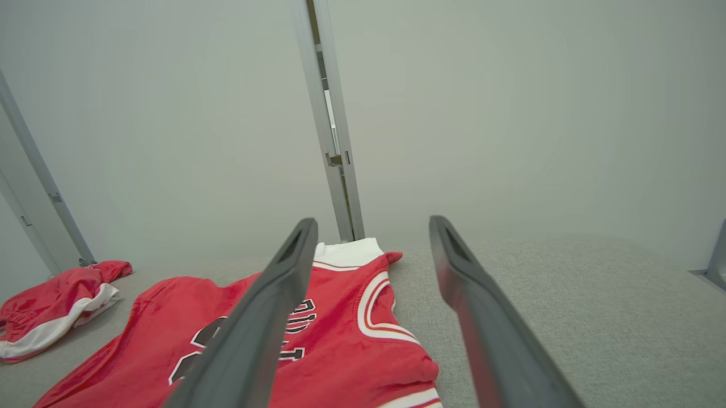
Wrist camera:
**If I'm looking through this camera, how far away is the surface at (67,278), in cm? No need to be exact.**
Approx. 43 cm

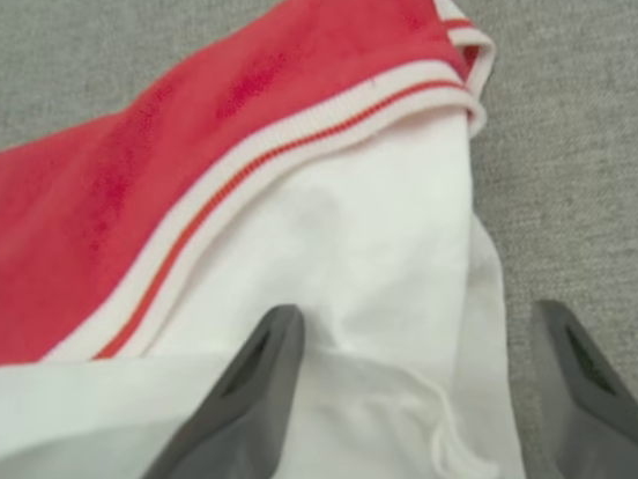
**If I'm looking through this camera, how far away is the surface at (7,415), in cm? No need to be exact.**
Approx. 11 cm

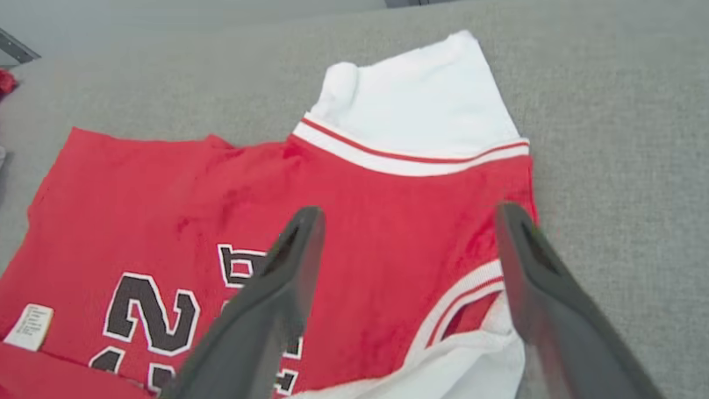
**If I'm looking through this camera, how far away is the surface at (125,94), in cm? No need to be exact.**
Approx. 44 cm

